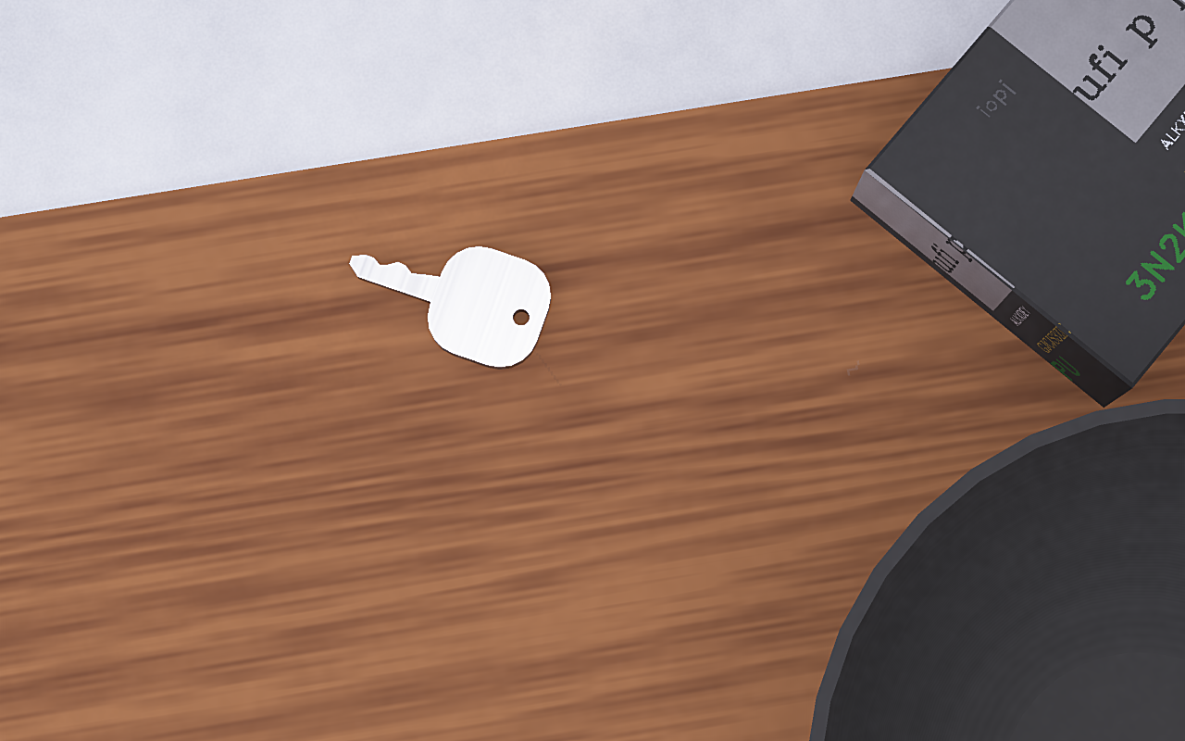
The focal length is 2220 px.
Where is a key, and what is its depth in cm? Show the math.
Position in the image: (474, 303)
Edge pixels: (351, 259), (543, 326)
Apparent size = √((543 − 351)² + (326 − 259)²) = 203 px
True size ≈ 4.8 cm
Distance from the camera = focal length × true size ÷ apparent size = 2220 × 4.8 ÷ 203 = 52.5 cm
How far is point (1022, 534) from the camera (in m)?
0.49
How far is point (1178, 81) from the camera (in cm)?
50.4
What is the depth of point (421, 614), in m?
0.51
